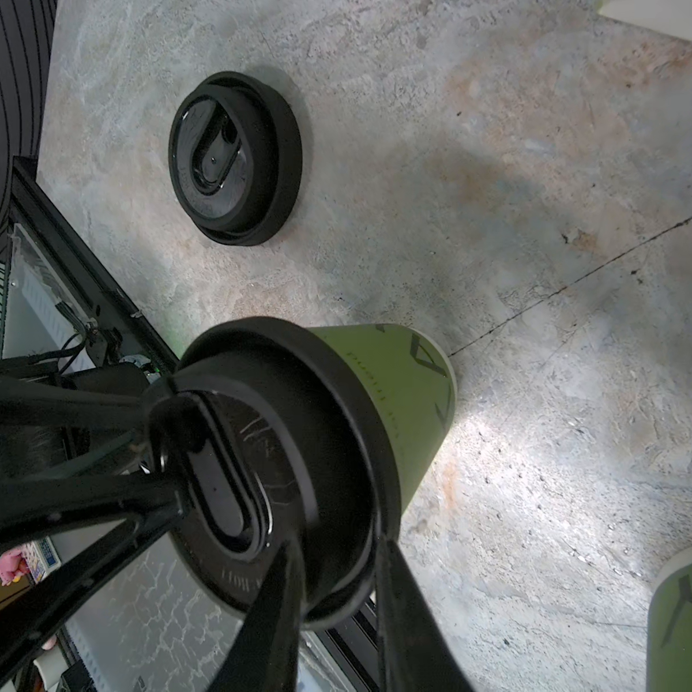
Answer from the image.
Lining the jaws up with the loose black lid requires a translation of 5.3 cm to the left and 7.4 cm up.
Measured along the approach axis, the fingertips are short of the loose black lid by 17.1 cm.
